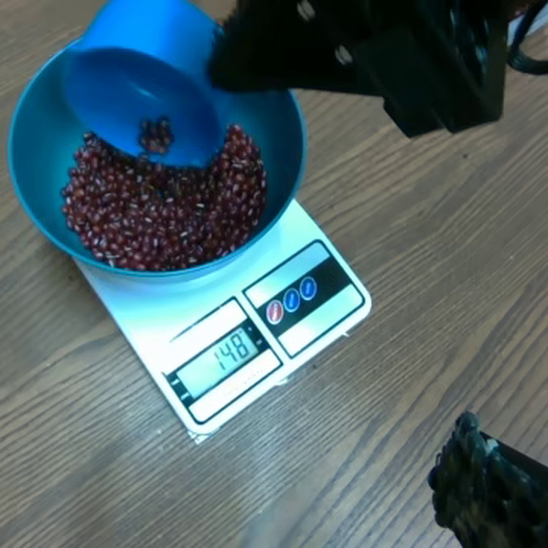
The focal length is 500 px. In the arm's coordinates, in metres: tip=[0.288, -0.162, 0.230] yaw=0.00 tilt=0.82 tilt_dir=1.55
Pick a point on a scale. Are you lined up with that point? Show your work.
Scale: pixel (181, 312)
Spot straight below the gripper: (203, 459)
Offset right in the image ≈ -0.016 m
Offset up in the image ≈ 0.091 m
Image right, in the arm's axes = (cos(yaw), sin(yaw)) = (cos(0.00), sin(0.00)) = (1.000, 0.000)
Image up, in the arm's axes = (-sin(yaw), cos(yaw)) = (0.000, 1.000)
Move = offset right * image right + offset up * image up = -0.016 * (1.000, 0.000) + 0.091 * (0.000, 1.000) = (-0.016, 0.091) m
New position = tip + move = (0.288, -0.162) + (-0.016, 0.091) = (0.272, -0.071) m
Length of the move = sqrt((-0.016)^2 + 0.091^2) = 0.092 m
Lined up (within 0.02 m)? 0.092 >= 0.02, so no
